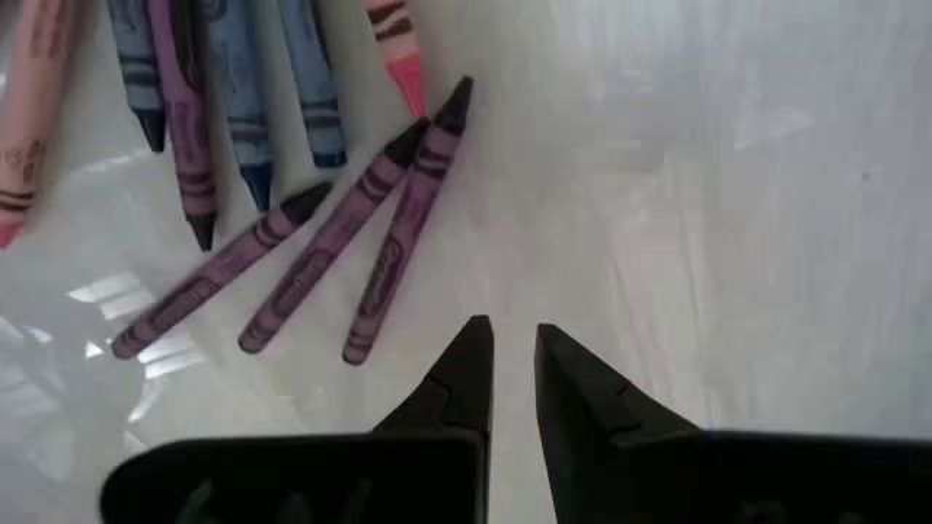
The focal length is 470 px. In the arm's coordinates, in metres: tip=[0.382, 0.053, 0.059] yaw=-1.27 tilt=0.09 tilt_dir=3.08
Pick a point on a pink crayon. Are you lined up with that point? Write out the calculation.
Pink crayon: pixel (18, 131)
Spot straight below the gripper: (509, 270)
Offset right in the image: about -0.125 m
Offset up in the image: about 0.044 m
Image right, in the arm's axes = (cos(yaw), sin(yaw)) = (cos(-1.27), sin(-1.27)) = (0.296, -0.955)
Image up, in the arm's axes = (-sin(yaw), cos(yaw)) = (0.955, 0.296)
Move = offset right * image right + offset up * image up = -0.125 * (0.296, -0.955) + 0.044 * (0.955, 0.296) = (0.005, 0.132) m
New position = tip + move = (0.382, 0.053) + (0.005, 0.132) = (0.387, 0.185) m
Length of the move = sqrt(0.005^2 + 0.132^2) = 0.132 m
Lined up (within 0.02 m)? 0.132 >= 0.02, so no
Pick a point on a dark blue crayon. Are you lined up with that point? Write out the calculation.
Dark blue crayon: pixel (227, 35)
Spot straight below the gripper: (509, 270)
Offset right in the image: about -0.067 m
Offset up in the image: about 0.066 m
Image right, in the arm's axes = (cos(yaw), sin(yaw)) = (cos(-1.27), sin(-1.27)) = (0.296, -0.955)
Image up, in the arm's axes = (-sin(yaw), cos(yaw)) = (0.955, 0.296)
Move = offset right * image right + offset up * image up = -0.067 * (0.296, -0.955) + 0.066 * (0.955, 0.296) = (0.043, 0.084) m
New position = tip + move = (0.382, 0.053) + (0.043, 0.084) = (0.425, 0.137) m
Length of the move = sqrt(0.043^2 + 0.084^2) = 0.094 m
Lined up (within 0.02 m)? 0.094 >= 0.02, so no
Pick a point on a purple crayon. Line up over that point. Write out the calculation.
Purple crayon: pixel (277, 226)
Spot straight below the gripper: (509, 270)
Offset right in the image: about -0.066 m
Offset up in the image: about 0.017 m
Image right, in the arm's axes = (cos(yaw), sin(yaw)) = (cos(-1.27), sin(-1.27)) = (0.296, -0.955)
Image up, in the arm's axes = (-sin(yaw), cos(yaw)) = (0.955, 0.296)
Move = offset right * image right + offset up * image up = -0.066 * (0.296, -0.955) + 0.017 * (0.955, 0.296) = (-0.003, 0.068) m
New position = tip + move = (0.382, 0.053) + (-0.003, 0.068) = (0.379, 0.121) m
Length of the move = sqrt((-0.003)^2 + 0.068^2) = 0.068 m
Lined up to begin with (within 0.02 m)? 0.068 >= 0.02, so no
